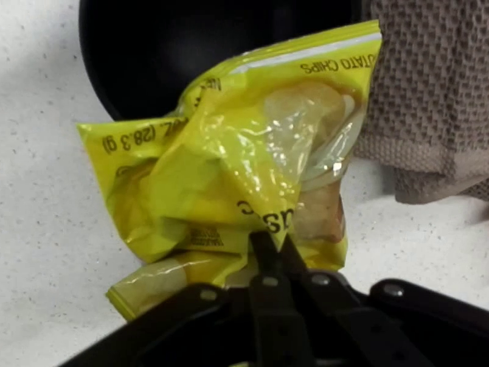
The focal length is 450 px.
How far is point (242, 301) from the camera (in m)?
0.127
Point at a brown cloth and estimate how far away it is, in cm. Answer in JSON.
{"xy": [473, 96], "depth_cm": 22.2}
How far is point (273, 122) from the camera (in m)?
0.148
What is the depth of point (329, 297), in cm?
12.0
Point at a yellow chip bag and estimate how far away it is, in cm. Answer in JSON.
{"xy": [222, 171], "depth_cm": 14.3}
